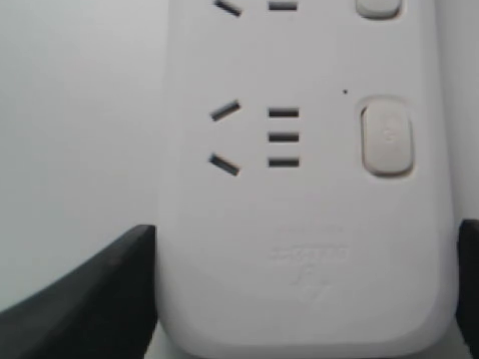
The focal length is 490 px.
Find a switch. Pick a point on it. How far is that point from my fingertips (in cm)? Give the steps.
Where the fingertips would meet: at (309, 278), depth ≈ 12.0 cm
Switch: at (388, 149), depth ≈ 10.8 cm
Ahead = object depth - fingertip depth = 10.8 - 12.0 = -1.2 cm
Right of the fingertips ≈ 1.7 cm
Down from the fingertips ≈ -3.1 cm
Distance = sqrt(ahead^2 + right^2 + down^2) = sqrt((-1.2)^2 + 1.7^2 + (-3.1)^2) = 3.7 cm
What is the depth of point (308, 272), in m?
0.101
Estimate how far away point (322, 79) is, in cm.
11.1
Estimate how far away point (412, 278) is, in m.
0.103
